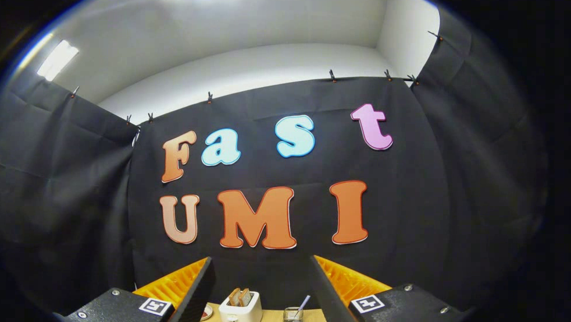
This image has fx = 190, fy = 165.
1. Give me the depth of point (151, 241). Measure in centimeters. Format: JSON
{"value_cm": 78.3}
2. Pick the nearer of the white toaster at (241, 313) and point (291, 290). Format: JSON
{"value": "white toaster at (241, 313)"}
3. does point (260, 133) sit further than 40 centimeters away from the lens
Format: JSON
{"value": true}
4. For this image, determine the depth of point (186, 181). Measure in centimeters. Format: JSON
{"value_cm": 86.4}
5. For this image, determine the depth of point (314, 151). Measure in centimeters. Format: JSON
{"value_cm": 79.8}
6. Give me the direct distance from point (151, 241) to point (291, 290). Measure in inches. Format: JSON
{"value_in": 32.2}
